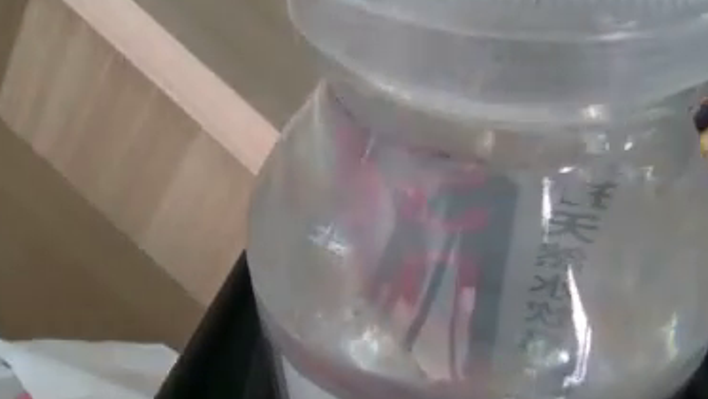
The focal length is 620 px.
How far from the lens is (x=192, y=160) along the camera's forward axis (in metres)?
0.411

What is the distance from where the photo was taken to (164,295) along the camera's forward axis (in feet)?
1.478

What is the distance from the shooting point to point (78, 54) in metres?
0.430

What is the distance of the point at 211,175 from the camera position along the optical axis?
0.408m

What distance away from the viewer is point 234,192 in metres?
0.405
